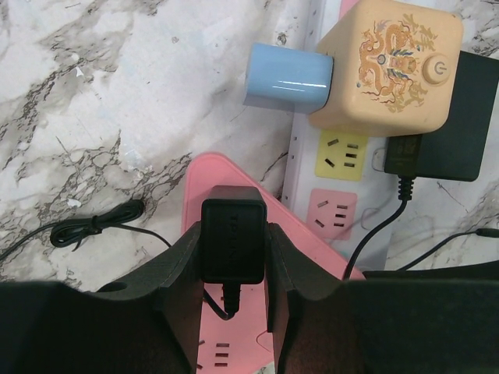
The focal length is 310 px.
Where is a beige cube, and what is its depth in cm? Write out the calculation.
Pixel: (394, 50)
Opposite edges: (333, 60), (453, 79)
Size in pixels = √((453 − 333)² + (79 − 60)²) = 121 px
Physical size ≈ 5.8 cm
Distance from the camera = focal length × physical size / size in pixels = 310 × 5.8 / 121 = 14.9 cm
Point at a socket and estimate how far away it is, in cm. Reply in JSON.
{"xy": [341, 151], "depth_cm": 20.4}
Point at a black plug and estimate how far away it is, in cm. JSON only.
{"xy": [235, 209], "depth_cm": 12.4}
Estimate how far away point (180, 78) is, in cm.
20.9
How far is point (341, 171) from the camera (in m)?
0.206
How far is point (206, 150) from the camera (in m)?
0.218
